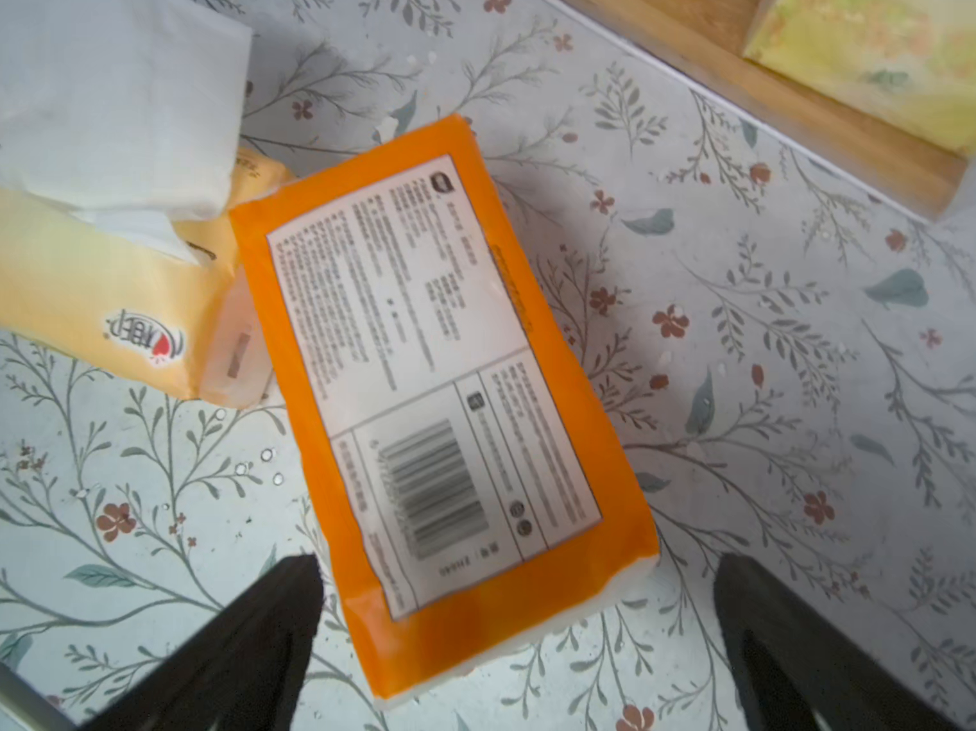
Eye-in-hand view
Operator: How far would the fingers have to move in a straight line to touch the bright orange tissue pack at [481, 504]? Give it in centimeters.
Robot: The fingertips are 3.6cm from the bright orange tissue pack at [481, 504].
